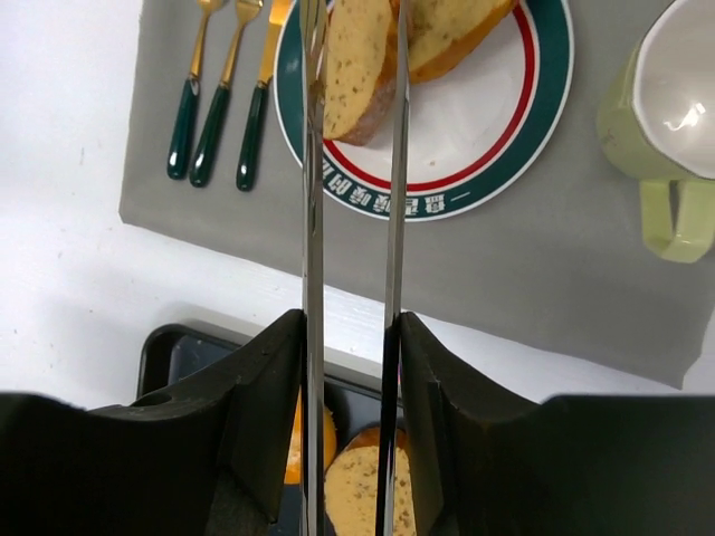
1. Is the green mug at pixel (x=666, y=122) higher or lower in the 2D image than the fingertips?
higher
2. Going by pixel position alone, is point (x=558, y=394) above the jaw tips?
no
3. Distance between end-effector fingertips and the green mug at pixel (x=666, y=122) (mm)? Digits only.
250
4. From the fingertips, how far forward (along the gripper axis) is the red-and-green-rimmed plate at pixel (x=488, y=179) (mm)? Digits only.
149
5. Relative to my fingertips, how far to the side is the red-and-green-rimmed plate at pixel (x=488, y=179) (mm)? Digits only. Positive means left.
-85
